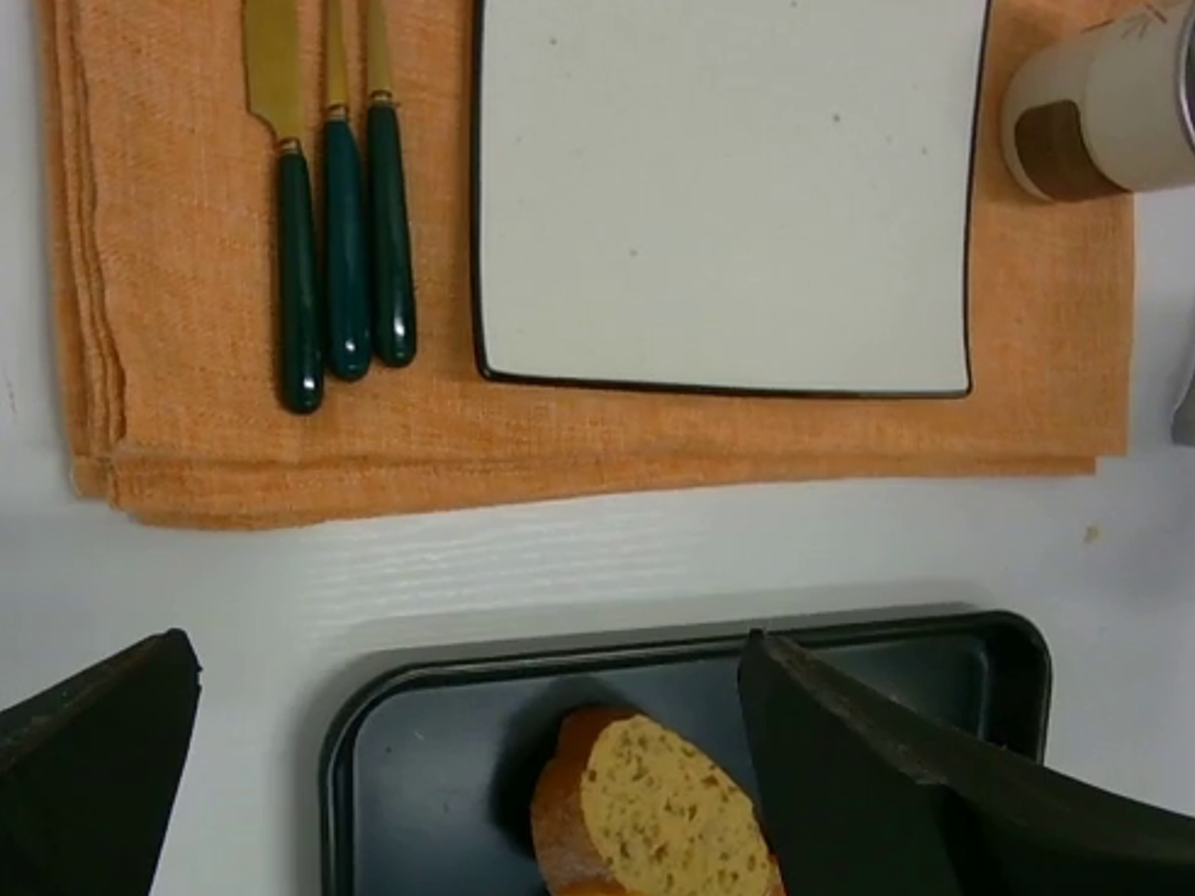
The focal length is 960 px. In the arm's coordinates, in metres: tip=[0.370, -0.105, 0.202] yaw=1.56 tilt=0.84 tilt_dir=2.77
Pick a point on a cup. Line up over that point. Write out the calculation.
Cup: at (1162, 96)
Spot straight below the gripper: (284, 538)
Offset right in the picture ≈ 0.299 m
Offset up in the picture ≈ 0.152 m
Picture right, in the arm's axes = (cos(yaw), sin(yaw)) = (cos(1.56), sin(1.56)) = (0.011, 1.000)
Picture up, in the arm's axes = (-sin(yaw), cos(yaw)) = (-1.000, 0.011)
Move = offset right × picture right + offset up × picture up = 0.299 × (0.011, 1.000) + 0.152 × (-1.000, 0.011) = (-0.149, 0.301) m
New position = tip + move = (0.370, -0.105) + (-0.149, 0.301) = (0.221, 0.196) m
Length of the move = √((-0.149)² + 0.301²) = 0.336 m
Lined up to begin with (within 0.02 m)? 0.336 ≥ 0.02, so no
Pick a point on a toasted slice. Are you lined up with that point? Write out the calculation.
Toasted slice: at (653, 850)
Spot straight below the gripper: (284, 538)
Offset right in the picture ≈ 0.127 m
Offset up in the picture ≈ -0.121 m
Picture right, in the arm's axes = (cos(yaw), sin(yaw)) = (cos(1.56), sin(1.56)) = (0.011, 1.000)
Picture up, in the arm's axes = (-sin(yaw), cos(yaw)) = (-1.000, 0.011)
Move = offset right × picture right + offset up × picture up = 0.127 × (0.011, 1.000) + (-0.121) × (-1.000, 0.011) = (0.122, 0.126) m
New position = tip + move = (0.370, -0.105) + (0.122, 0.126) = (0.492, 0.021) m
Length of the move = √(0.122² + 0.126²) = 0.175 m
Lined up (within 0.02 m)? 0.175 ≥ 0.02, so no
